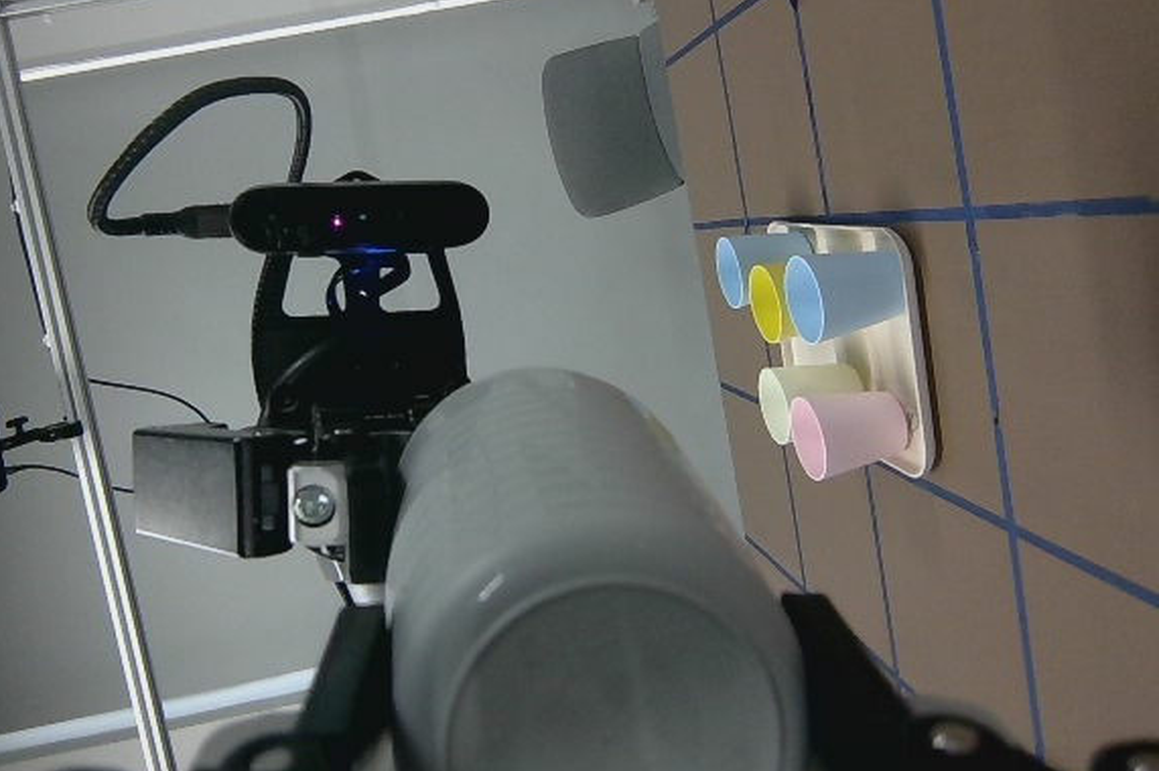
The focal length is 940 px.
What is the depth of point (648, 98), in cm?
201.6
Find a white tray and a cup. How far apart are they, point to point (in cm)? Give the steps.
White tray: pixel (885, 349), depth ≈ 84.5 cm
Cup: pixel (845, 431), depth ≈ 81.5 cm
Difference across the image ≈ 8.3 cm
Depth difference = 84.5 − 81.5 = 3.0 cm
Straight-line distance = √(difference across the image² + depth difference²) = √(8.3² + 3.0²) = 8.8 cm
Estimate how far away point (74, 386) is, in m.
1.302
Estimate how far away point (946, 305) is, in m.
0.735
